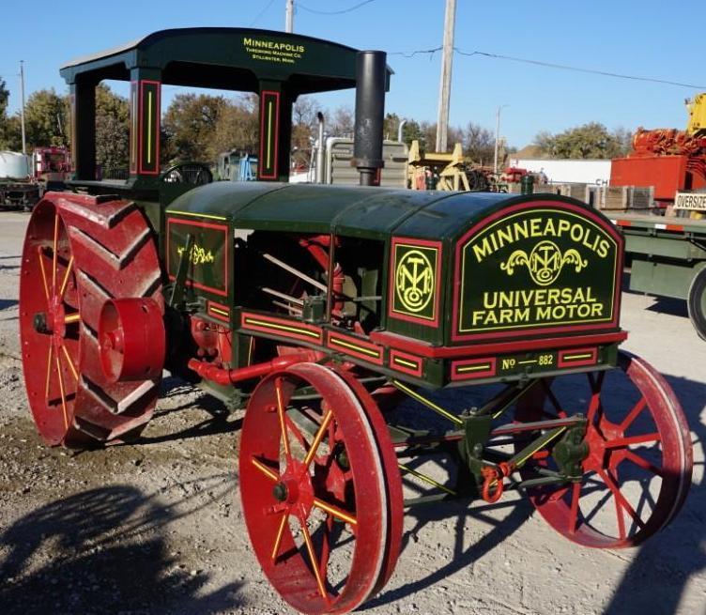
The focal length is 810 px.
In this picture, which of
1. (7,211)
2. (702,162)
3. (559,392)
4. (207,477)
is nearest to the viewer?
(207,477)

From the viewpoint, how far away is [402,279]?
286 cm

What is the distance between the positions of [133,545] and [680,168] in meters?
12.2

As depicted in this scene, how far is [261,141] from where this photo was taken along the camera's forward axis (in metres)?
4.85

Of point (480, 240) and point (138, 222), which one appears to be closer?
point (480, 240)

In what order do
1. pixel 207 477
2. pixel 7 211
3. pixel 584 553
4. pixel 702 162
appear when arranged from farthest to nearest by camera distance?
pixel 7 211 > pixel 702 162 > pixel 207 477 > pixel 584 553

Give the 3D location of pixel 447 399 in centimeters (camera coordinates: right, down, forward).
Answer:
(65, 63, 557)

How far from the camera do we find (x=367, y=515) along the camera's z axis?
2.50 meters

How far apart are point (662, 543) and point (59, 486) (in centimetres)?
282

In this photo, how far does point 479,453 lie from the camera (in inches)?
115

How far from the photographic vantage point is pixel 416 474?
3.05m

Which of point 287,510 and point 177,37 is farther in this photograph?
point 177,37

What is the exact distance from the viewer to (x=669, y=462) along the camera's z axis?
322cm

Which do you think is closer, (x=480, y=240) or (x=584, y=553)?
(x=480, y=240)

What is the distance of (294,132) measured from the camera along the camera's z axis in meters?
37.0

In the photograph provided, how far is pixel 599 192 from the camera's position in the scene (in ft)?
42.3

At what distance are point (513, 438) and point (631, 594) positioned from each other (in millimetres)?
790

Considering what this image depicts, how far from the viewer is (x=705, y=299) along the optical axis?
8578 mm

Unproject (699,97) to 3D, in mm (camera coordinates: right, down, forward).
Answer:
(5648, -3424, 13234)

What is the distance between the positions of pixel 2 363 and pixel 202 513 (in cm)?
333

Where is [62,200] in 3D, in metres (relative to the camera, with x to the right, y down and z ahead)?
(-1.57, -0.58, 4.38)

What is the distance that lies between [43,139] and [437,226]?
157 feet

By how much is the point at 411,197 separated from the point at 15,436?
2.92 m
